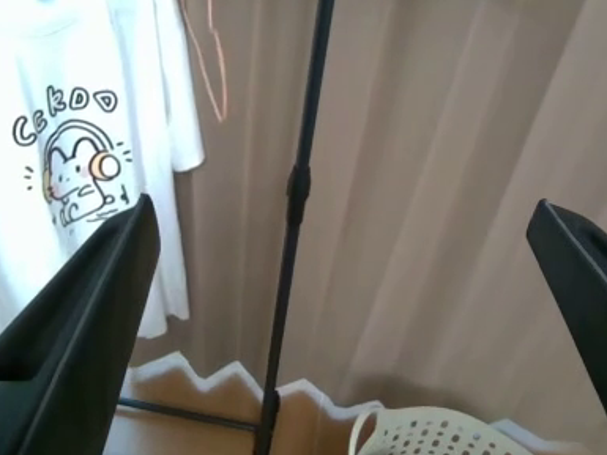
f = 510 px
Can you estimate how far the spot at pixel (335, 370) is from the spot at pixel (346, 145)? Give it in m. 0.636
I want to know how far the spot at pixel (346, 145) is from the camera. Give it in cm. 92.7
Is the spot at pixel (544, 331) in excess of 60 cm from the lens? Yes.
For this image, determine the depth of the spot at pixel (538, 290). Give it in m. 1.039
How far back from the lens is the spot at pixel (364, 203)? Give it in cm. 100.6
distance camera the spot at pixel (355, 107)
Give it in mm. 876
